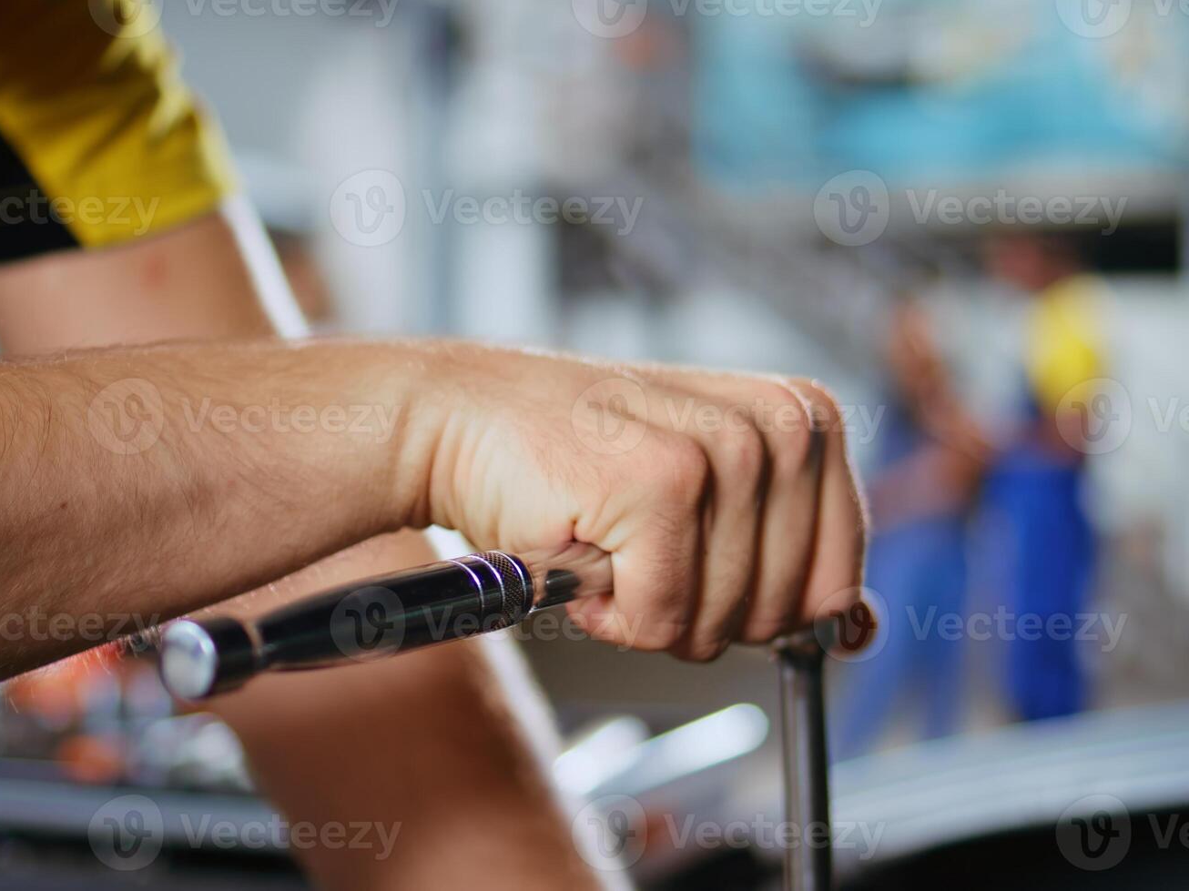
The photo places the torque wrench at pixel (381, 615) at a depth of 47.2 cm.
The camera is separated from the spot at pixel (387, 444) by 55.2 cm.
The spot at pixel (161, 476) has a depth from the camera of 52.6 cm.
The distance between the lens and the spot at pixel (277, 434) is 54.2 cm.
The range from the camera to the spot at pixel (218, 576) is 54.4 cm.
